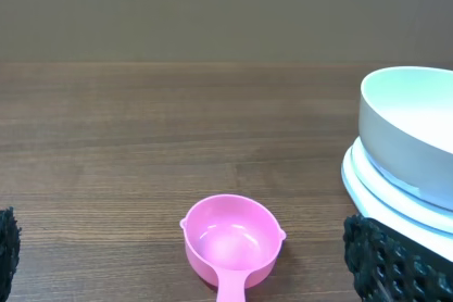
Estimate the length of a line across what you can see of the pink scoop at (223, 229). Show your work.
Actual span: about 7.4 cm
Edge pixels: (202, 200), (261, 279)
Apparent span = sqrt((261 - 202)^2 + (279 - 200)^2) = 99 px
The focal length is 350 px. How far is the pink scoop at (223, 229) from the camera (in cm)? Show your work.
Depth = focal length * actual span / apparent span = 350 * 7.4 / 99 = 26.2 cm
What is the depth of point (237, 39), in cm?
60.7
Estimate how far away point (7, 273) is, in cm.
9.0
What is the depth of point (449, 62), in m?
0.653
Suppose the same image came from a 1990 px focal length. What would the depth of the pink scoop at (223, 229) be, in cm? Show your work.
Depth = focal length * actual span / apparent span = 1990 * 7.4 / 99 = 148.7 cm
